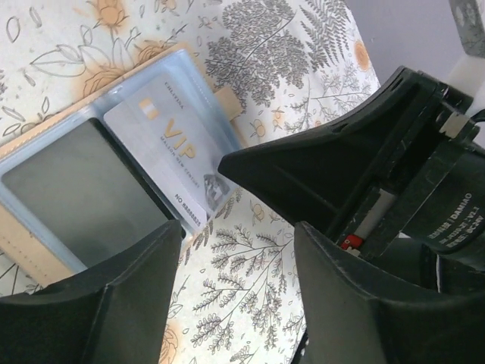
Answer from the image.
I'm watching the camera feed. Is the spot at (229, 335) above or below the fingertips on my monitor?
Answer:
below
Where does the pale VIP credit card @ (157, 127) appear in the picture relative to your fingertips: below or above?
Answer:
above
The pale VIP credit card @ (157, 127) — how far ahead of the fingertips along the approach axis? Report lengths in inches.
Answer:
2.6
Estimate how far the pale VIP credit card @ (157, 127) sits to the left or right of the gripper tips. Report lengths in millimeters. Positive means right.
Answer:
-47
